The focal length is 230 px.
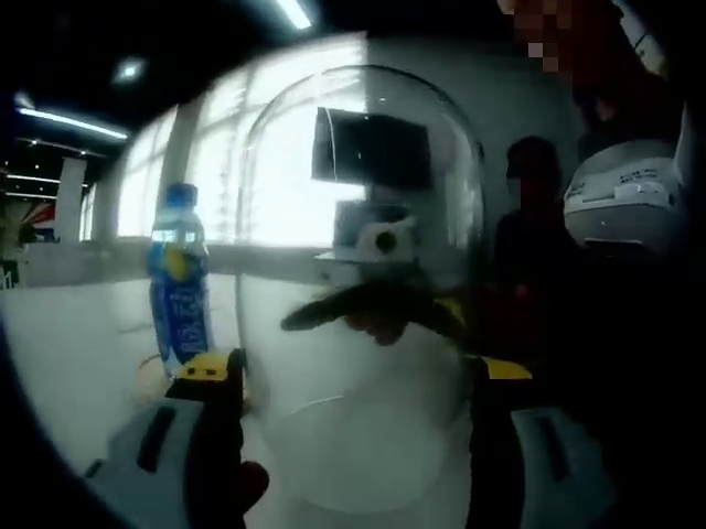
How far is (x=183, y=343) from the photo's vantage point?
0.166 m

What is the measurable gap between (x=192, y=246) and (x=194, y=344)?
96 mm

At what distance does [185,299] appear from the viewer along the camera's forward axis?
6.72 inches

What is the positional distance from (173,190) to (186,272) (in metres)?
0.083

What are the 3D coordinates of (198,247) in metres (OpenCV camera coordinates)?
(-0.153, -0.010, 0.184)

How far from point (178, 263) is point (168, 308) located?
43mm

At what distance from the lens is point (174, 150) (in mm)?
1793

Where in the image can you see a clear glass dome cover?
(364, 187)

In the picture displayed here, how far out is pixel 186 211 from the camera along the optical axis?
17.7cm

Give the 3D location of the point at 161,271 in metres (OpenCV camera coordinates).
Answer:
(-0.180, 0.012, 0.156)

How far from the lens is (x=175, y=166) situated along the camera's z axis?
1.775 metres

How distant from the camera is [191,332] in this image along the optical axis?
6.84 inches

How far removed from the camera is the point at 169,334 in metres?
0.158

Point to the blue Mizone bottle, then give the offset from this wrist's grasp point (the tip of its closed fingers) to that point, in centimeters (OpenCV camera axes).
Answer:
(180, 287), offset (-16.0, -2.4, 4.2)

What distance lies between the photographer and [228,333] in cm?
39.3
